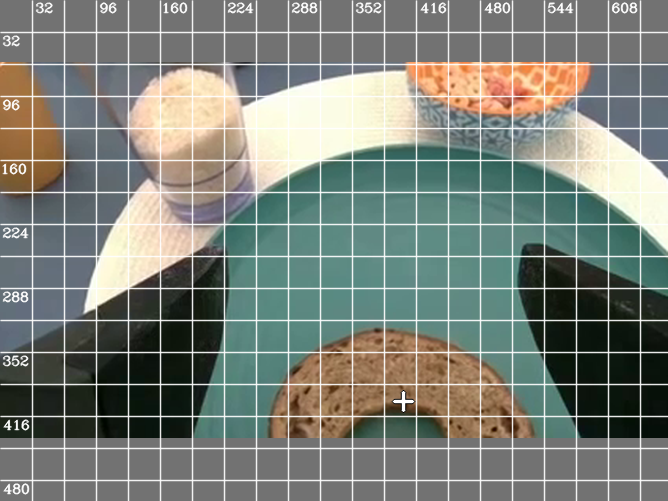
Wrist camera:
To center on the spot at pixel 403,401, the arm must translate right.
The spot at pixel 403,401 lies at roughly 22 centimetres from the camera.
